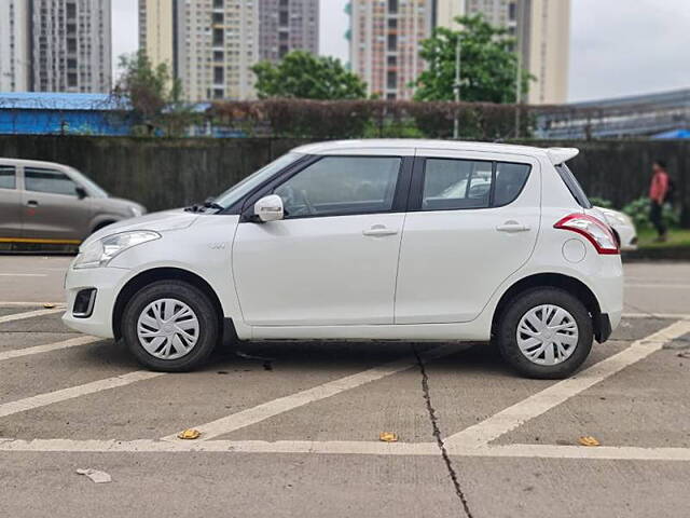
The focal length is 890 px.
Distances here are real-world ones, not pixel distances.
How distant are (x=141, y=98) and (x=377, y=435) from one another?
18.1m

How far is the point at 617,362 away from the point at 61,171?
11.3m

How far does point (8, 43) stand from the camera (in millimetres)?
19578

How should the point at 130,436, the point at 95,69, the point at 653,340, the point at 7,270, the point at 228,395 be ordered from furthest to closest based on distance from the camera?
the point at 95,69 > the point at 7,270 > the point at 653,340 > the point at 228,395 > the point at 130,436

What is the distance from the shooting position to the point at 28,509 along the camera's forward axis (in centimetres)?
405

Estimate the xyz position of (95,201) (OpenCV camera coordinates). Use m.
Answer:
(-4.40, -1.02, 15.67)

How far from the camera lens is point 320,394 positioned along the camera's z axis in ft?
20.1

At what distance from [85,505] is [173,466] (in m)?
0.61

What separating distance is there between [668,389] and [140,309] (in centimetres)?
389

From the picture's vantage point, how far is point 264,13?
48.8m

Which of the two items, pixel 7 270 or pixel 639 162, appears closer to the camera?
pixel 7 270

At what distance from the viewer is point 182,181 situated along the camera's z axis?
70.0 ft

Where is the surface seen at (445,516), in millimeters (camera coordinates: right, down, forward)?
(459, 1170, 4043)

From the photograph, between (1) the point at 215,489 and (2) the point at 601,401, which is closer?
(1) the point at 215,489

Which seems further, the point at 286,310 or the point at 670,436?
the point at 286,310

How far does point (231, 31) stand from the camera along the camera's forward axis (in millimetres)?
41594

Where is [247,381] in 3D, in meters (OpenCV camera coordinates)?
(-0.71, 0.89, 6.45)

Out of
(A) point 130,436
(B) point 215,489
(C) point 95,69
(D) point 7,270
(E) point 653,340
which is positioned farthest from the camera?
(C) point 95,69

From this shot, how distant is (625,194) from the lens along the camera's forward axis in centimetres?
2183

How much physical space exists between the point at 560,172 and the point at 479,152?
2.14 ft

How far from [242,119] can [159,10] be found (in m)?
4.70

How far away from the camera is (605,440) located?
17.1 ft

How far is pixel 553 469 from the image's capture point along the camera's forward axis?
4688mm
